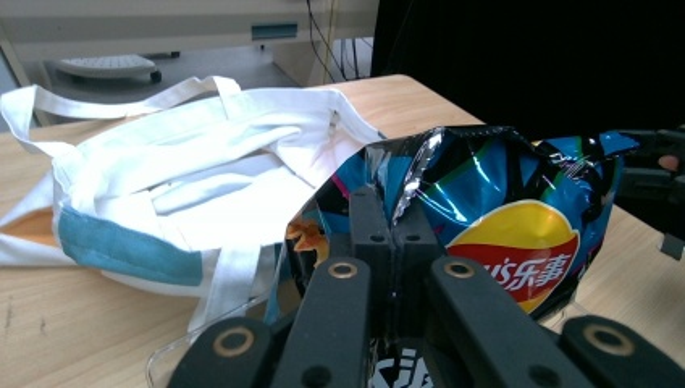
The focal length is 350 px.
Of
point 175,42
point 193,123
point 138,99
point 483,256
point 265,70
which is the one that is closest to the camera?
point 483,256

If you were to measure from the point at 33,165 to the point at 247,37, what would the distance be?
48.65 inches

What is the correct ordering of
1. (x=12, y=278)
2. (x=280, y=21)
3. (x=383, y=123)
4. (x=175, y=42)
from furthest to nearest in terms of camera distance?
(x=280, y=21), (x=175, y=42), (x=383, y=123), (x=12, y=278)

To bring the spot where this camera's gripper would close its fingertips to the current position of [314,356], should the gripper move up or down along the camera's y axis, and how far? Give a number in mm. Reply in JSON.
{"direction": "down", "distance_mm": 16}

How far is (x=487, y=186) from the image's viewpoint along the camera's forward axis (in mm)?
110

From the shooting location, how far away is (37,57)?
1125 mm

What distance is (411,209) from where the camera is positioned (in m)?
0.10

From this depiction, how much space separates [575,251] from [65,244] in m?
0.28

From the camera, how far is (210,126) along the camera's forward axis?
1.281ft

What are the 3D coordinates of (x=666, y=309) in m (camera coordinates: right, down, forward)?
(0.332, 0.119, 0.359)

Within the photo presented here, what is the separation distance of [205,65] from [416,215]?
7.178ft

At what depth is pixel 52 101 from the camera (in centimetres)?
39.3

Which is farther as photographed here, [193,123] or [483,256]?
[193,123]

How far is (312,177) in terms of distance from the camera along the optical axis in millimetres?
422

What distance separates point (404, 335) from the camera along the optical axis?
0.282ft

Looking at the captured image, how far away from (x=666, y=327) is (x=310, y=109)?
42.6cm

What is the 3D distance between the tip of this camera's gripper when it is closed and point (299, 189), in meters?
0.30

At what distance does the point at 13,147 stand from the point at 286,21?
1299 millimetres

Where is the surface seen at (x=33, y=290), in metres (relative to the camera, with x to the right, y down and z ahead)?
(-0.252, 0.078, 0.283)

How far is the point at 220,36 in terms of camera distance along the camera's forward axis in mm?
1389

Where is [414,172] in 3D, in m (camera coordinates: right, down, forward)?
(0.021, -0.007, 0.104)

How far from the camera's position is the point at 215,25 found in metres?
1.35

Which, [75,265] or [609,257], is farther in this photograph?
[609,257]

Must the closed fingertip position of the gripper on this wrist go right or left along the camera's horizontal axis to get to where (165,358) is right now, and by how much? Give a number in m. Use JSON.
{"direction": "left", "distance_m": 0.141}

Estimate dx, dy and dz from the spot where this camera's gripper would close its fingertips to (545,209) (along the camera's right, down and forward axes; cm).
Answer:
(5.8, -0.2, 0.4)

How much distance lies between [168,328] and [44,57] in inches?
52.03

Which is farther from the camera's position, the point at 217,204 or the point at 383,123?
the point at 383,123
